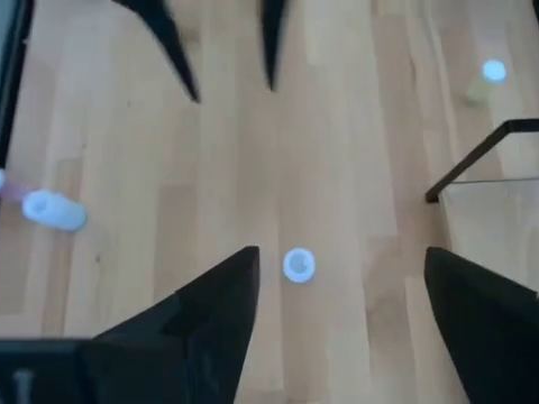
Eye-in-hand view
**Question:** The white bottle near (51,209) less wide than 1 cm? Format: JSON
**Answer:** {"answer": false}

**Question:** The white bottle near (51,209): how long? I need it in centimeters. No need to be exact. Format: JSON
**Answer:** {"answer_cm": 7}

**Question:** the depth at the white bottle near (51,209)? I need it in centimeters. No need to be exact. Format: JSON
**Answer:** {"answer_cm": 37}

